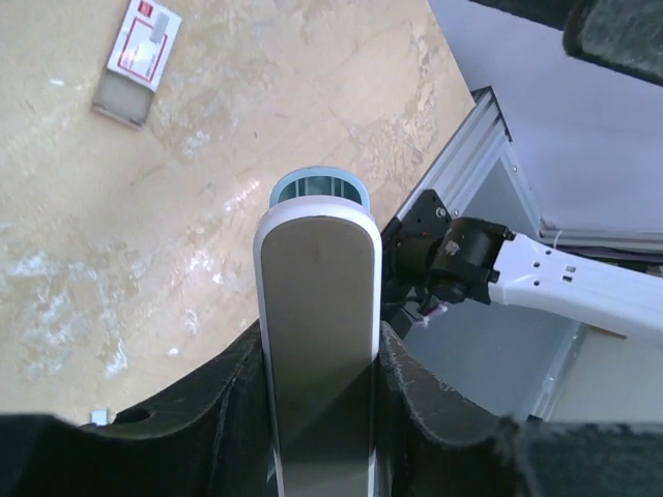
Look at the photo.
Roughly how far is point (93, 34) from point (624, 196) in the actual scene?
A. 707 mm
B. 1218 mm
A
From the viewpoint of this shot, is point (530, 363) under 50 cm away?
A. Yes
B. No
B
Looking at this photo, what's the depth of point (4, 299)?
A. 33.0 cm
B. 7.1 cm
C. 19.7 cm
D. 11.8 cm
A
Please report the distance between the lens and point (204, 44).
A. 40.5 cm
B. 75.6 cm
A
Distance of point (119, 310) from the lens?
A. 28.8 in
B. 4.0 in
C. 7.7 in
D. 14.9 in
D
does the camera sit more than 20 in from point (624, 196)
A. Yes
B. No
A
